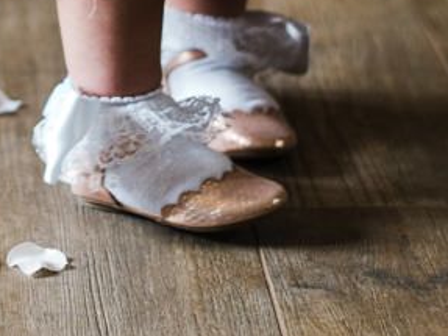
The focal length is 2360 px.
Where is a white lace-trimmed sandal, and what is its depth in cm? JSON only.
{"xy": [149, 161], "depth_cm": 134.6}
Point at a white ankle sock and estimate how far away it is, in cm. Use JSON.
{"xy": [239, 39], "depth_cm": 146.5}
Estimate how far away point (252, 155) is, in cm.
141.0
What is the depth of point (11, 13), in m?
1.65
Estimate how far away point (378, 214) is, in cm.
135.4
